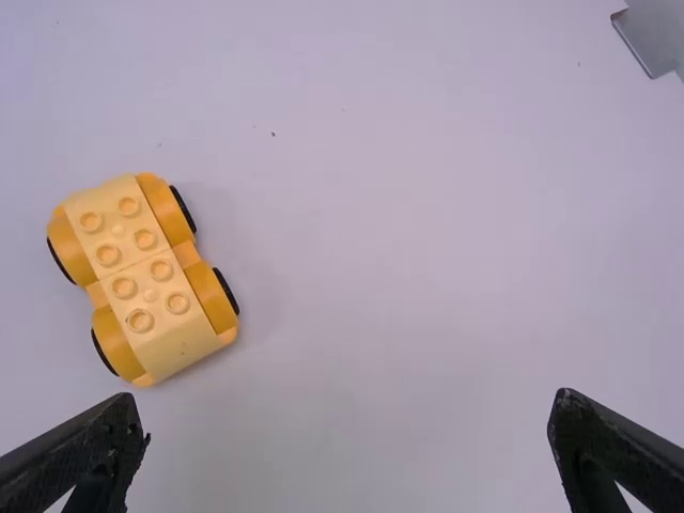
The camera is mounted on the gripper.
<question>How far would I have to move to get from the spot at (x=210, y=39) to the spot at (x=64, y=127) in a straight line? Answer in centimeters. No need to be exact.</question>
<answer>10 centimeters</answer>
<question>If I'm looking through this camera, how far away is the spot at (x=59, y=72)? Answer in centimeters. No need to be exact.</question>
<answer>It's about 23 centimeters away.</answer>
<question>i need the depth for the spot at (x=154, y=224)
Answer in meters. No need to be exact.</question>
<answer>The spot at (x=154, y=224) sits about 0.18 meters away.</answer>
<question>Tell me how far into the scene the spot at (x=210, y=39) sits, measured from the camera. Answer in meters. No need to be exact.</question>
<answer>Its depth is about 0.25 meters.</answer>
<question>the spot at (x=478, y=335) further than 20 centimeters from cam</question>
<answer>Yes.</answer>
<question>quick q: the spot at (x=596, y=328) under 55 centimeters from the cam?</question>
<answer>Yes.</answer>
